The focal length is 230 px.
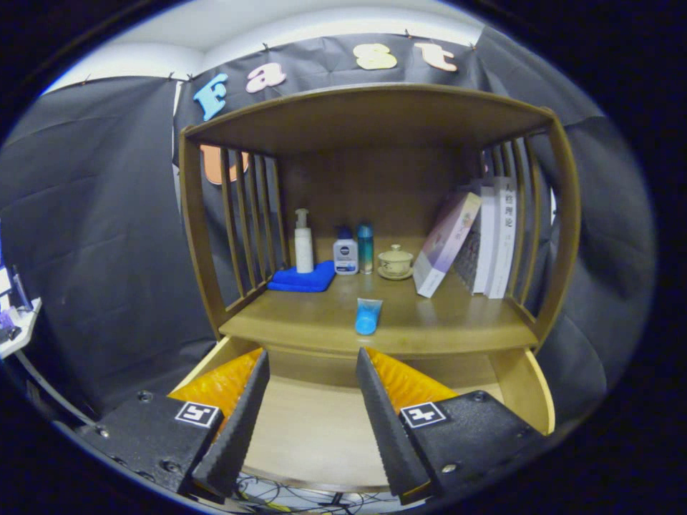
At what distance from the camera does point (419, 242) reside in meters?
0.568

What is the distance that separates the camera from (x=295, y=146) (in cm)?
46.5

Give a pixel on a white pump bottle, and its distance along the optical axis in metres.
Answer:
(302,242), 0.573 metres

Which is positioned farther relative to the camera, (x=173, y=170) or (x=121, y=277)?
(x=173, y=170)

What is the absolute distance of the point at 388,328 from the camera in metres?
0.340

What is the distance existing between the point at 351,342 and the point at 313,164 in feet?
1.619

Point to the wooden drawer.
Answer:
[526, 390]

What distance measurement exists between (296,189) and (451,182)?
410 mm

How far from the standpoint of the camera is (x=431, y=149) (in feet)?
1.619

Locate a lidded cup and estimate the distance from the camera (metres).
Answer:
(395, 262), 0.510 metres

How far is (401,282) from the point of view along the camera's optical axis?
521 mm

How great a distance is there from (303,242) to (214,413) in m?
0.531

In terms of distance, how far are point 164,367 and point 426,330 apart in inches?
51.63

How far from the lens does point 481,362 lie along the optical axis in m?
0.352

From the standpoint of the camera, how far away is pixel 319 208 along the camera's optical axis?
0.591m

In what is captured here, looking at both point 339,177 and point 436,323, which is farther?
point 339,177

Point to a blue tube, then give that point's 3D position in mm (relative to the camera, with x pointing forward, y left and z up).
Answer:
(367, 315), at (328, -37, -98)

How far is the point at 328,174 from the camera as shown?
0.560 metres

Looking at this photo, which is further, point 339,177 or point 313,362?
point 339,177

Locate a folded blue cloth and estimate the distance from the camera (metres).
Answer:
[305,279], 0.505 metres

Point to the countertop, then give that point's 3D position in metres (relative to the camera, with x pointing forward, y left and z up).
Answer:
(425, 328), at (0.331, -0.132, -0.127)

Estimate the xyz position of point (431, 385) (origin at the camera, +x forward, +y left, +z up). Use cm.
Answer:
(9.1, -4.7, -7.2)

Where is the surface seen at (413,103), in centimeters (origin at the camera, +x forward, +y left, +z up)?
(24.0, -10.7, 24.8)
